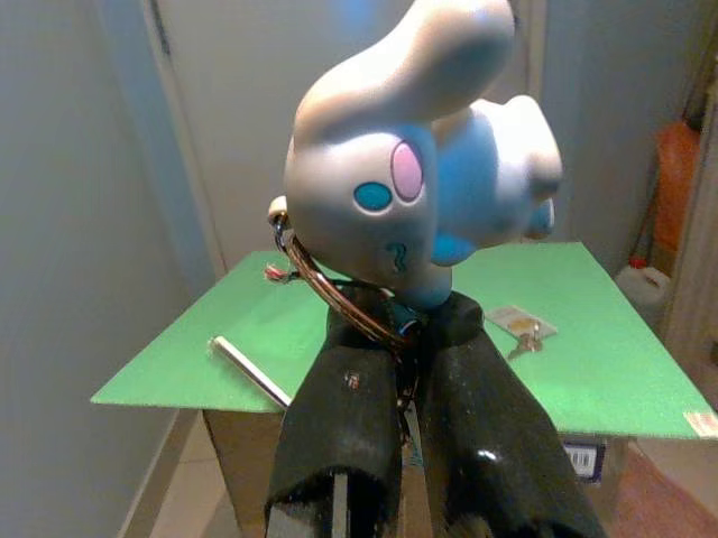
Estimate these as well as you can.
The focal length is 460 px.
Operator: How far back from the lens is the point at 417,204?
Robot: 7.3 cm
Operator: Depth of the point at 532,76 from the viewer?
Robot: 111.2 cm
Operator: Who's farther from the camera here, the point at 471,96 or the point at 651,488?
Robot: the point at 651,488
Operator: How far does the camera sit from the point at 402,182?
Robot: 7.0 cm
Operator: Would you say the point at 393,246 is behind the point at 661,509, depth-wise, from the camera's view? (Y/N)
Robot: N
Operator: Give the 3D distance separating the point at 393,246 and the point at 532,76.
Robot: 121.2 cm
